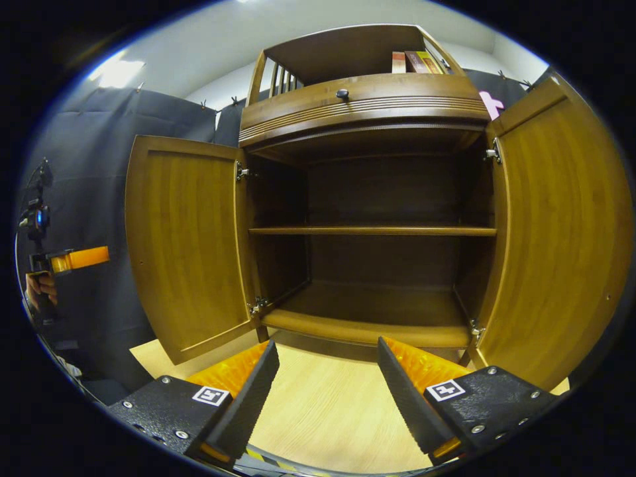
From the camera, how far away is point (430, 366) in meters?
0.088

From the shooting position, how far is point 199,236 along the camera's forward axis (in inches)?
16.40

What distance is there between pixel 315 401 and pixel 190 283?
39.9cm

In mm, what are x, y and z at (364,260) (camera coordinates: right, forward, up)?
(180, 797, -94)

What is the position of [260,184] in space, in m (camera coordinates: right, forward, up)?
(-0.165, 0.579, 0.178)

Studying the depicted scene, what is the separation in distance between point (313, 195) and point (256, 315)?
552 mm

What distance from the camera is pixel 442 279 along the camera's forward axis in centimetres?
66.7

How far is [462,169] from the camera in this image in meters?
0.493

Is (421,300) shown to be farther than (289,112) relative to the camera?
Yes

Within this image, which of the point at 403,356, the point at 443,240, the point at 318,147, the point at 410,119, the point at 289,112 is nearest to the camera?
the point at 403,356

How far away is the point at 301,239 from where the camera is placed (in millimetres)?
827

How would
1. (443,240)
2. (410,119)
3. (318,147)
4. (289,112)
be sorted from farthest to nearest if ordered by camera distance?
1. (443,240)
2. (318,147)
3. (289,112)
4. (410,119)

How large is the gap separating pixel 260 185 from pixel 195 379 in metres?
0.574

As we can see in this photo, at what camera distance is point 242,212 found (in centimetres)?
51.9

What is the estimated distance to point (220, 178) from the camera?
0.458m

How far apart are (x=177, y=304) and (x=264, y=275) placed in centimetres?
28.7

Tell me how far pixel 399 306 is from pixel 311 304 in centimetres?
28.3

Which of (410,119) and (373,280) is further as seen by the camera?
(373,280)

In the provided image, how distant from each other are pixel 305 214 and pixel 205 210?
46.0 centimetres

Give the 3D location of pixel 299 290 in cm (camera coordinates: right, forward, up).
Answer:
(-7.3, 79.2, -22.8)

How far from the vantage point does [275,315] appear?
57.8cm

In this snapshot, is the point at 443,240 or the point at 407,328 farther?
the point at 443,240

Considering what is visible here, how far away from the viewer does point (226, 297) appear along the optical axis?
1.561 ft
